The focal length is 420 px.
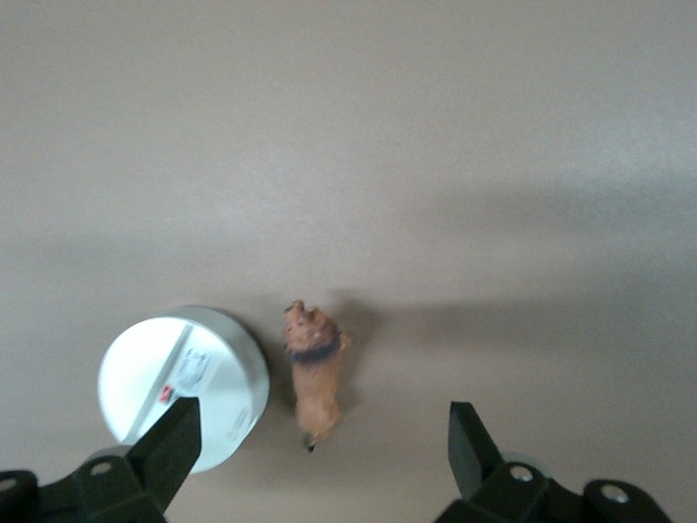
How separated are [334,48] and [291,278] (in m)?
0.16

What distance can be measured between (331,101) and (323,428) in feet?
0.72

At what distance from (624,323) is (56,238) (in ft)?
1.40

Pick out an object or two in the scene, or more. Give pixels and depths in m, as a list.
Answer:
- lion statue (313,376): 0.250 m

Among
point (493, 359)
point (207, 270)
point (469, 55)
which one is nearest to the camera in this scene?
point (469, 55)

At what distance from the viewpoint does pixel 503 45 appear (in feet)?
0.89

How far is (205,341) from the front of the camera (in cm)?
29.5

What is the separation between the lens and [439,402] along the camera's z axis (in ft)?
1.01

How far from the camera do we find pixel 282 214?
12.03 inches

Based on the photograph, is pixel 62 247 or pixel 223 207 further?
pixel 62 247

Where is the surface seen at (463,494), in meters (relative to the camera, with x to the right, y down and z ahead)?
(0.034, 0.070, 0.128)

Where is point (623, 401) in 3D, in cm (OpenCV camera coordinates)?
(18.8, 9.4, 29.0)

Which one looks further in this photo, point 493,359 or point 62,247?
point 62,247

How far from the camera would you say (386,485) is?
32.3 cm

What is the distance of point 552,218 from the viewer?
28.1 cm

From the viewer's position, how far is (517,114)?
0.28 meters

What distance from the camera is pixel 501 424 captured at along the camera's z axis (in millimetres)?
304

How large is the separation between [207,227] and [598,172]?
274mm
